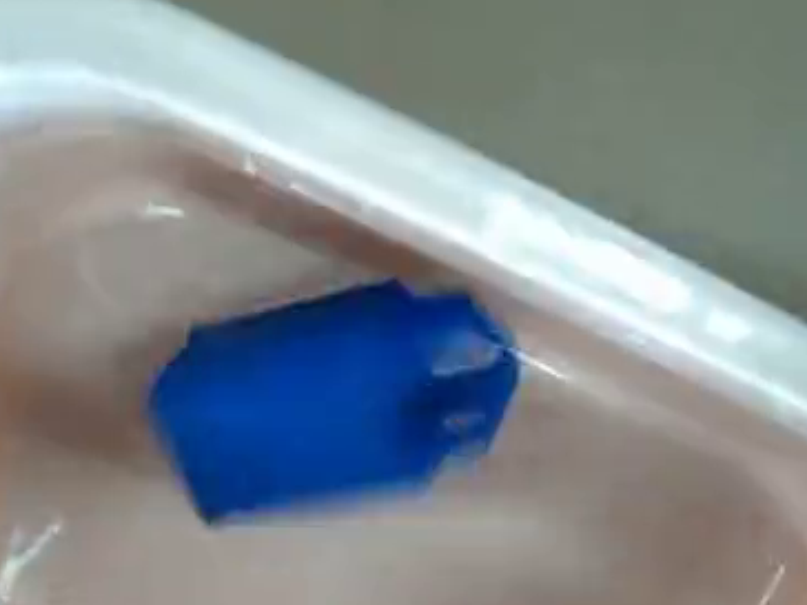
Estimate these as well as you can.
Based on the photo, the length of the blue toy is estimated at 0.111 m.
To grasp the blue toy, the gripper must open about 0.061 m.
Looking through the camera, the blue toy is about 0.246 m away.
